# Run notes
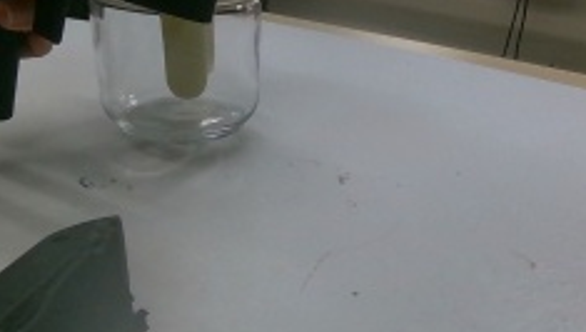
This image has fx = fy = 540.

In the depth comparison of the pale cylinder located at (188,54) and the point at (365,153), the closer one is the pale cylinder located at (188,54).
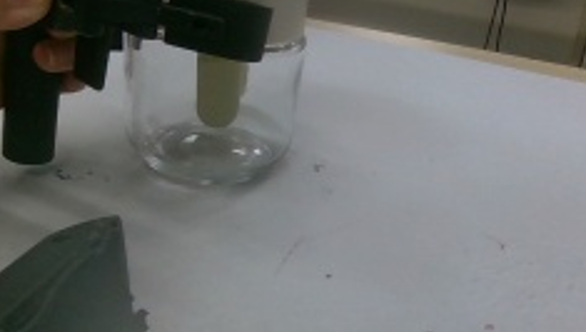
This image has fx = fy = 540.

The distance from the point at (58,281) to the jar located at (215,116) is 0.179 m.
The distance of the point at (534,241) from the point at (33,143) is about 0.235 m.
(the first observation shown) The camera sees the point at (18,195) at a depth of 0.272 m.
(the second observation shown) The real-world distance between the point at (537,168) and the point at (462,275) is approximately 0.107 m.
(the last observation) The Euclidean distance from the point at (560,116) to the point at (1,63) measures 0.319 m.
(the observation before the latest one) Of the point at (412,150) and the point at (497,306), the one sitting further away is the point at (412,150).
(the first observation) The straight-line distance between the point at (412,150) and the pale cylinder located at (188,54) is 0.134 m.
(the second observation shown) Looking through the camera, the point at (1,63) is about 0.261 m away.
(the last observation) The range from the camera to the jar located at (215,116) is 0.246 m.
